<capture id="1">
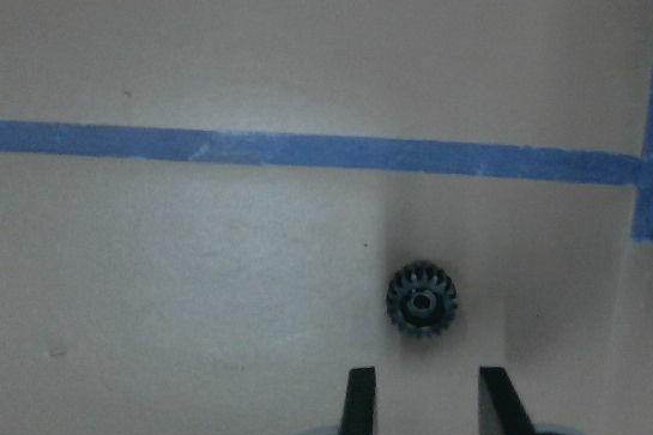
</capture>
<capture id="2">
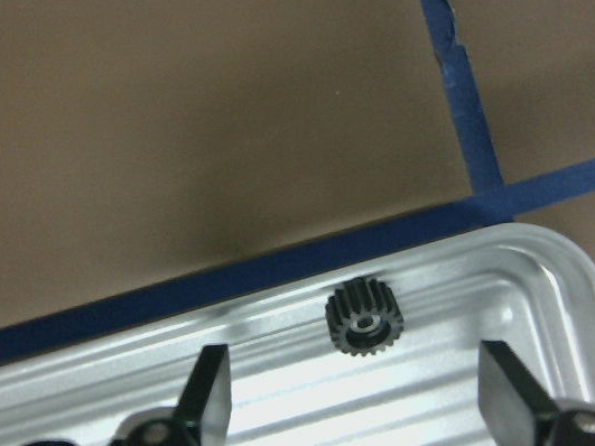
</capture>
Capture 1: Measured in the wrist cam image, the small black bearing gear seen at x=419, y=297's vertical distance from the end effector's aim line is one inch up.
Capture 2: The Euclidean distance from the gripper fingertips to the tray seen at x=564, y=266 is three inches.
